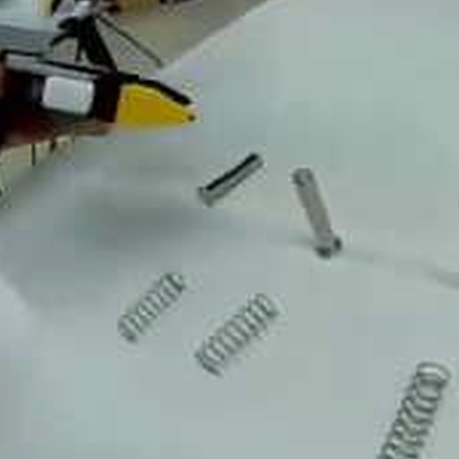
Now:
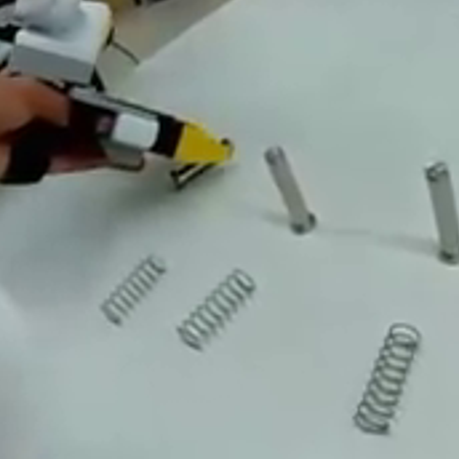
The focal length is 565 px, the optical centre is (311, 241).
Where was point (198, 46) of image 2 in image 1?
[224, 53]
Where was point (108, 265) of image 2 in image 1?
[125, 277]
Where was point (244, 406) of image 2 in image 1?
[262, 436]
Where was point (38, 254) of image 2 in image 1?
[54, 261]
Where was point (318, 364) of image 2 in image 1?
[341, 396]
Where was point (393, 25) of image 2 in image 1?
[424, 41]
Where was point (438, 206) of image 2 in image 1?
out of view
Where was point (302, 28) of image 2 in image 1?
[331, 39]
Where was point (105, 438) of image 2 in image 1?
out of view
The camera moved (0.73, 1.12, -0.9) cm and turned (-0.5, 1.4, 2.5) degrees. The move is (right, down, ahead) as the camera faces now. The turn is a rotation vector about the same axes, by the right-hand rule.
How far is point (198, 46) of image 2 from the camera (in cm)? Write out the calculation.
Same point in image 1: (224, 53)
Lens distortion: too large to triangulate
Depth by eye ~ 74.0 cm
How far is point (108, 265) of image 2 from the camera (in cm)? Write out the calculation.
Same point in image 1: (125, 277)
Lens distortion: too large to triangulate
Depth by eye ~ 40.7 cm
